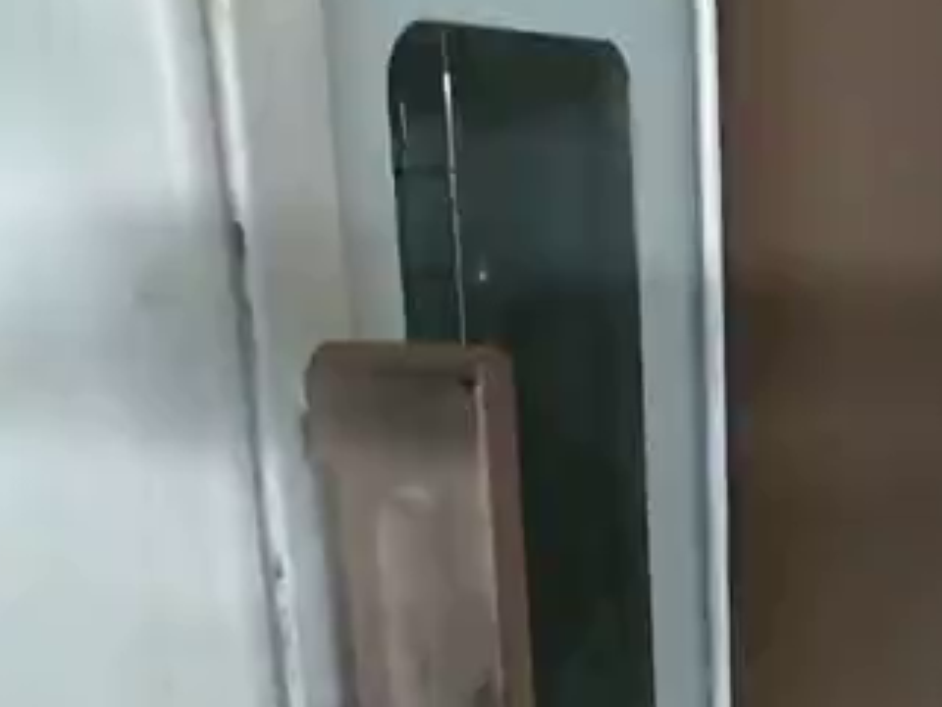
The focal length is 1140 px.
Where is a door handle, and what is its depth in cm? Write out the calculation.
Position in the image: (404, 534)
Edge pixels: (338, 604), (526, 593)
Apparent span = sqrt((526 - 338)^2 + (604 - 593)^2) = 188 px
Real span ≈ 2.6 cm
Depth = focal length * real span / apparent span = 1140 * 2.6 / 188 = 15.8 cm
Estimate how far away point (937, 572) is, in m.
0.301
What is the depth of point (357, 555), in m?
0.153
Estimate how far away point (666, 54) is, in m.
0.268
